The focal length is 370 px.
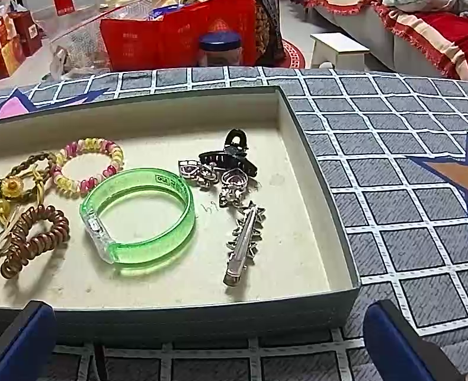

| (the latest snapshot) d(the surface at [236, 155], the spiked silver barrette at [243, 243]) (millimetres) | 78 |
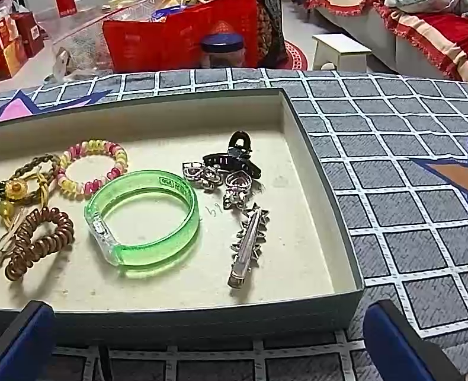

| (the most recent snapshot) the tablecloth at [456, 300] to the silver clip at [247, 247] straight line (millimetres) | 132 |
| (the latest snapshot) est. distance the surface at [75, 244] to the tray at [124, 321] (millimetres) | 91 |
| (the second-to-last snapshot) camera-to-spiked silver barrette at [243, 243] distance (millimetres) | 206 |
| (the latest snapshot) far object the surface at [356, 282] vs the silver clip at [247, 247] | silver clip at [247, 247] |
